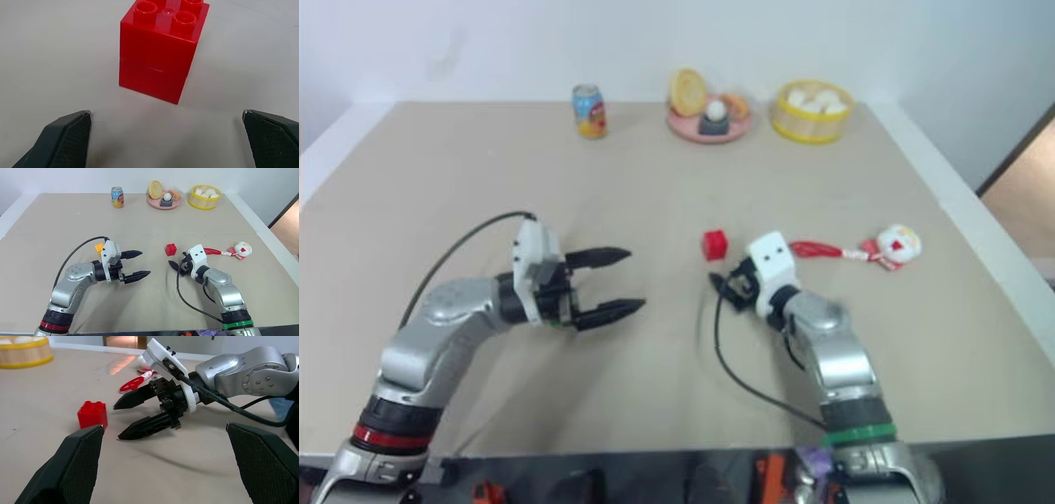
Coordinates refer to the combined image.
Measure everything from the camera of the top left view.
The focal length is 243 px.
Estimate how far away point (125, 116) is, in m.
0.108
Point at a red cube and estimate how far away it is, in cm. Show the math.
Pixel: (162, 42)
Endpoints: (119, 28), (194, 52)
Apparent size = √((194 − 119)² + (52 − 28)²) = 79 px
Real size ≈ 3.0 cm
Distance from the camera = focal length × real size ÷ apparent size = 243 × 3.0 ÷ 79 = 9.2 cm
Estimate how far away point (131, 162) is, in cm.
9.4
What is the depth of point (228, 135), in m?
0.106
